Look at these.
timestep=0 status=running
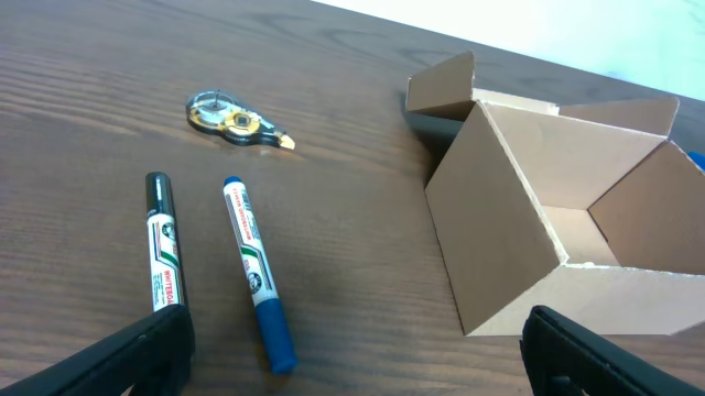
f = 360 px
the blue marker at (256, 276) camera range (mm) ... 215
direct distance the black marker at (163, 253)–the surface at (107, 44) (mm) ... 261
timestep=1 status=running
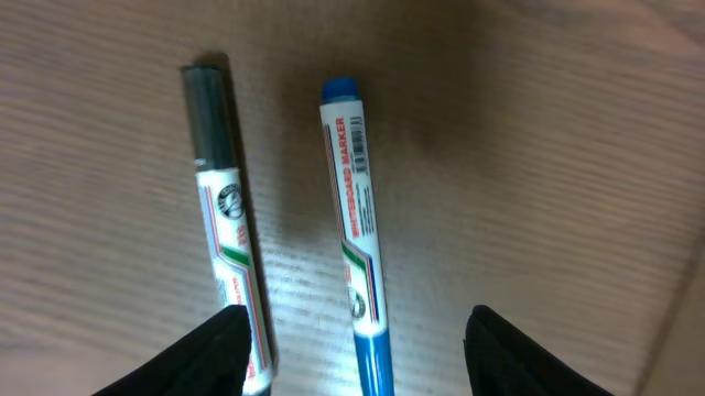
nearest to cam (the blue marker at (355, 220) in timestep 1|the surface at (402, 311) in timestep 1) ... blue marker at (355, 220) in timestep 1
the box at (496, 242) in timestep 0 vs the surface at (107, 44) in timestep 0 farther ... surface at (107, 44) in timestep 0
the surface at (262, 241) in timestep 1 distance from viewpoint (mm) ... 151
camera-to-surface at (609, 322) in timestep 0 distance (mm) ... 247
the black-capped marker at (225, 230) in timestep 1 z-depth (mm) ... 135
